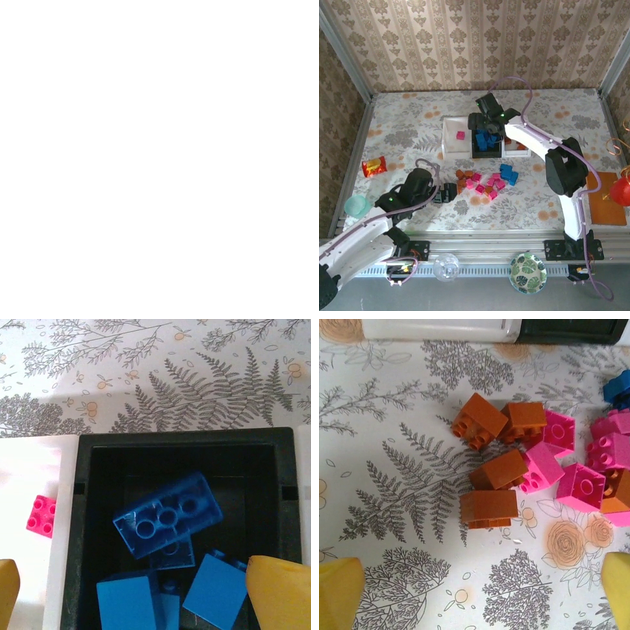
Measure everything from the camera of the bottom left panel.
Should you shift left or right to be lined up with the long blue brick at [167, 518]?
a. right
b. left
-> a
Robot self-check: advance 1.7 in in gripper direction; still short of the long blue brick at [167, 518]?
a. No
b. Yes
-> b
